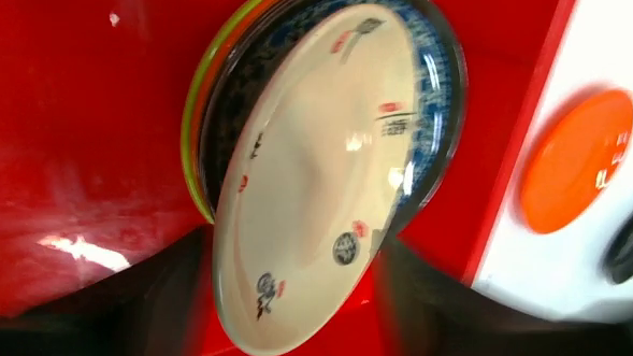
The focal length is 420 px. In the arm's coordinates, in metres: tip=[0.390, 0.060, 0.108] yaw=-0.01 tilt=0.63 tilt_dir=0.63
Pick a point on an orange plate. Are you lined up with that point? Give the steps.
Orange plate: at (575, 160)
Spot straight below the gripper: (272, 214)
Gap right in the image ≈ 0.353 m
Gap up in the image ≈ -0.090 m (measured in the arm's xy plane; from this camera angle, the point appears above the landing spot)
Image right, in the arm's axes = (cos(yaw), sin(yaw)) = (cos(-0.01), sin(-0.01)) = (1.000, -0.010)
Image up, in the arm's axes = (-sin(yaw), cos(yaw)) = (0.010, 1.000)
Move = gap right × image right + gap up × image up = 0.353 × (1.000, -0.010) + (-0.090) × (0.010, 1.000) = (0.352, -0.094) m
Goal = tip + move = (0.390, 0.060) + (0.352, -0.094) = (0.742, -0.034) m
Distance to move = √(0.352² + (-0.094)²) = 0.364 m
Lined up (within 0.02 m)? 0.364 ≥ 0.02, so no
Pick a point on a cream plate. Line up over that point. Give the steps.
Cream plate: at (311, 193)
Spot straight below the gripper: (272, 214)
Gap right in the image ≈ 0.022 m
Gap up in the image ≈ -0.002 m
Image right, in the arm's axes = (cos(yaw), sin(yaw)) = (cos(-0.01), sin(-0.01)) = (1.000, -0.010)
Image up, in the arm's axes = (-sin(yaw), cos(yaw)) = (0.010, 1.000)
Move = gap right × image right + gap up × image up = 0.022 × (1.000, -0.010) + (-0.002) × (0.010, 1.000) = (0.022, -0.002) m
Goal = tip + move = (0.390, 0.060) + (0.022, -0.002) = (0.412, 0.058) m
Distance to move = √(0.022² + (-0.002)²) = 0.022 m
Lined up already (within 0.02 m)? 0.022 ≥ 0.02, so no
